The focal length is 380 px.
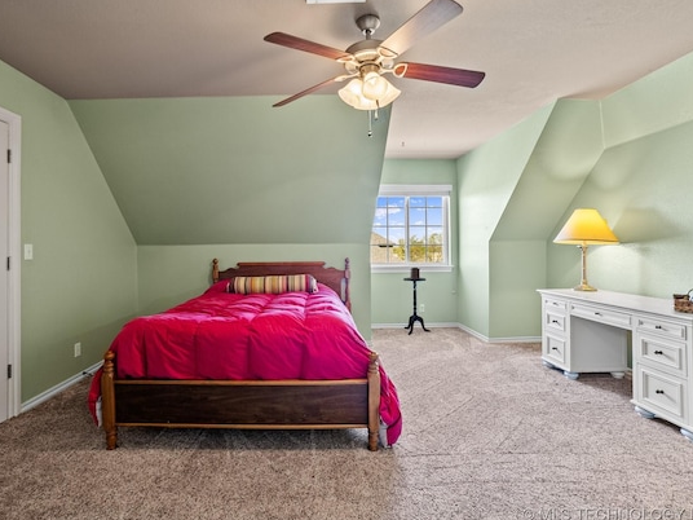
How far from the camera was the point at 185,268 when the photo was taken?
4.18 metres

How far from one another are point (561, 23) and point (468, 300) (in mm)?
3453

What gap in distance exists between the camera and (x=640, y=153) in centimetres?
318

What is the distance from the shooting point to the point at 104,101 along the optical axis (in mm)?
3104

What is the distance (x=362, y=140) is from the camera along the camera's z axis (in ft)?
11.3

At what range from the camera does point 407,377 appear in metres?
3.34

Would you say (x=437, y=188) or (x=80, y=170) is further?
(x=437, y=188)

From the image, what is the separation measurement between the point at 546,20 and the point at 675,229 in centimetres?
200

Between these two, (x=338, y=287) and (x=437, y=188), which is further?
(x=437, y=188)

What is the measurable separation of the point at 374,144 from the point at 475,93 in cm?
93

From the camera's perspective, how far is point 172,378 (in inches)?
85.4

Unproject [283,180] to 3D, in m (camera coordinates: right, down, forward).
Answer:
(-0.61, -0.78, 3.71)

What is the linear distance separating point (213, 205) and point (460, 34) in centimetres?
269

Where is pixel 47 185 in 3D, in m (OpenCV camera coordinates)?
(-2.24, -0.56, 2.86)

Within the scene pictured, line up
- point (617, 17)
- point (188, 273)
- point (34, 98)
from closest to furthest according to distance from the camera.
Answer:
point (617, 17) < point (34, 98) < point (188, 273)

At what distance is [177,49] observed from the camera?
233cm

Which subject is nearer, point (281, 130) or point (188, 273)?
point (281, 130)

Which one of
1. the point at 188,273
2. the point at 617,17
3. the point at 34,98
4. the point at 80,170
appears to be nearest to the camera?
the point at 617,17

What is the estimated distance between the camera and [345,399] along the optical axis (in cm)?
214

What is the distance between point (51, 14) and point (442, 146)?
147 inches

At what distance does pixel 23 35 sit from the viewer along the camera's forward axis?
7.10 feet

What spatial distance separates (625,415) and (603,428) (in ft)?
1.04

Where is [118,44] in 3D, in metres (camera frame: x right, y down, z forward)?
(-1.36, -1.28, 2.26)
